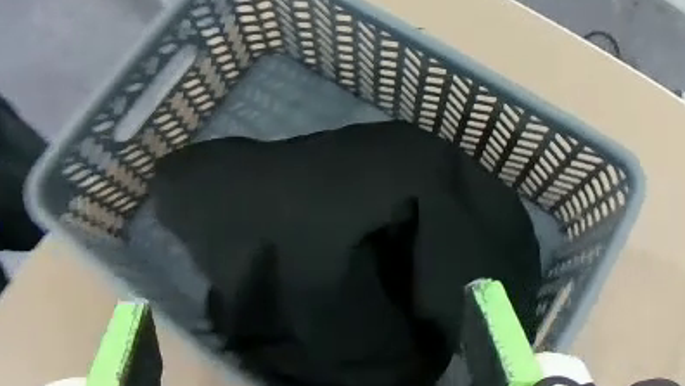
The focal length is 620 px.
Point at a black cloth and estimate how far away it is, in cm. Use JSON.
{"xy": [339, 241], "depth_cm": 26.3}
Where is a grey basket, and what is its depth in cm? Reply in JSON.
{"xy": [263, 51], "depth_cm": 50.3}
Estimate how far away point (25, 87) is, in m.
1.57
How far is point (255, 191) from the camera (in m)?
0.29
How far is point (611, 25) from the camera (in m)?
1.47
